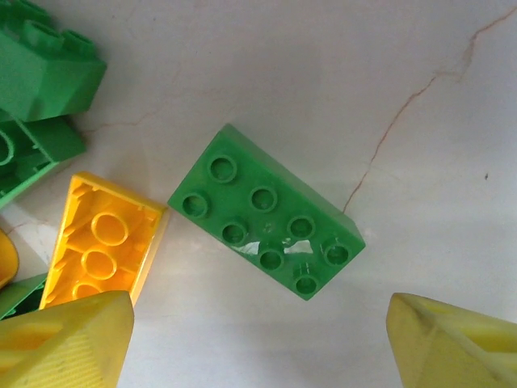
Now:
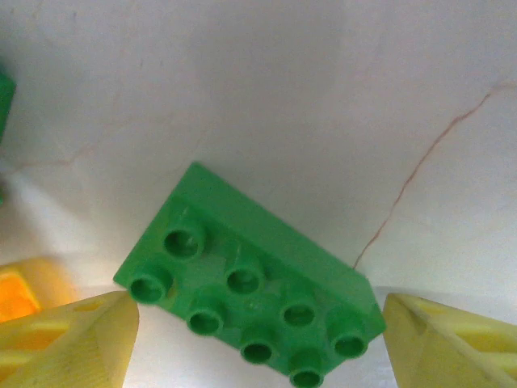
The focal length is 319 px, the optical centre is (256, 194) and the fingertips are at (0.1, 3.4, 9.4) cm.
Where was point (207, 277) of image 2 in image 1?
[235, 202]
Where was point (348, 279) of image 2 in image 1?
[338, 215]
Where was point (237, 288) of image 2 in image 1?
[257, 206]
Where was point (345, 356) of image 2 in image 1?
[335, 265]
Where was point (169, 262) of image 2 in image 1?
[210, 186]
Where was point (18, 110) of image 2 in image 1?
[104, 84]
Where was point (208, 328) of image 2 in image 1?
[235, 241]
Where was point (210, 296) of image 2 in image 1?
[237, 215]
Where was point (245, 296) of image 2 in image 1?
[262, 213]
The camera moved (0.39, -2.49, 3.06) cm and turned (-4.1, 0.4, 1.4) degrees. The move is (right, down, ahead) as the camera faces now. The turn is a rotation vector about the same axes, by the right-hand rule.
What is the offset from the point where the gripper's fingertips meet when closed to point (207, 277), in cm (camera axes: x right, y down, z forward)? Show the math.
Same point in image 1: (235, 202)
Lens distortion: small
With the camera's turn undone = (235, 202) rotated by (4.1, -0.4, -1.4) degrees = (233, 180)
Disparity in y = 180 − 277 = -97 px
Pixels from centre = 180 − 194 = -14 px
Depth = (focal length × move down − pixels from centre × move ahead) / disparity = (319 × (-2.49) − (-14) × 3.06) / (-97) = (-794.31 − (-42.84)) / (-97) = -751.47 / (-97) = 7.7 cm
Right of the camera = (x − centre x) × depth / focal length = (207 − 256) × 7.7 / 319 = -1.2 cm
Down from the camera = (y − centre y) × depth / focal length = (277 − 194) × 7.7 / 319 = 2.0 cm
From the fingertips = (right, down, depth) − fingertips = (-1.2, 2.0, 7.7) − (0.1, 3.4, 9.4) = (-1.3, -1.4, -1.7) cm
Between the fingers? no
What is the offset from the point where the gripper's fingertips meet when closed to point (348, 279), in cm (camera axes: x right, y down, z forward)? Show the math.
Same point in image 1: (338, 215)
Lens distortion: small
With the camera's turn undone = (338, 215) rotated by (4.1, -0.4, -1.4) degrees = (336, 190)
Disparity in y = 190 − 279 = -89 px
Pixels from centre = 190 − 194 = -4 px
Depth = (focal length × move down − pixels from centre × move ahead) / disparity = (319 × (-2.49) − (-4) × 3.06) / (-89) = (-794.31 − (-12.24)) / (-89) = -782.07 / (-89) = 8.8 cm
Right of the camera = (x − centre x) × depth / focal length = (348 − 256) × 8.8 / 319 = 2.5 cm
Down from the camera = (y − centre y) × depth / focal length = (279 − 194) × 8.8 / 319 = 2.3 cm
From the fingertips = (right, down, depth) − fingertips = (2.5, 2.3, 8.8) − (0.1, 3.4, 9.4) = (2.4, -1.1, -0.6) cm
Between the fingers? maybe
